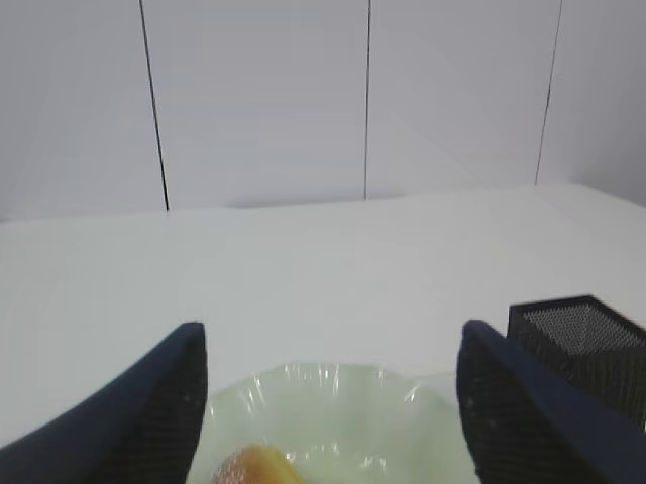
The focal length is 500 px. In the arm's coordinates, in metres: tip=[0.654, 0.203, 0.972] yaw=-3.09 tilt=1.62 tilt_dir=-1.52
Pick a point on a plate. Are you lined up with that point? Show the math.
Plate: at (350, 424)
Spot straight below the gripper: below the picture
Offset right in the picture ≈ 0.026 m
Offset up in the picture ≈ 0.214 m
Picture right, in the arm's axes = (cos(yaw), sin(yaw)) = (cos(-3.09), sin(-3.09)) = (-0.999, -0.052)
Picture up, in the arm's axes = (-sin(yaw), cos(yaw)) = (0.052, -0.999)
Move = offset right · picture right + offset up · picture up = 0.026 · (-0.999, -0.052) + 0.214 · (0.052, -0.999) = (-0.015, -0.215) m
Goal = tip + move = (0.654, 0.203) + (-0.015, -0.215) = (0.639, -0.012) m
Length of the move = √((-0.015)² + (-0.215)²) = 0.216 m
Lined up (within 0.02 m)? 0.216 ≥ 0.02, so no
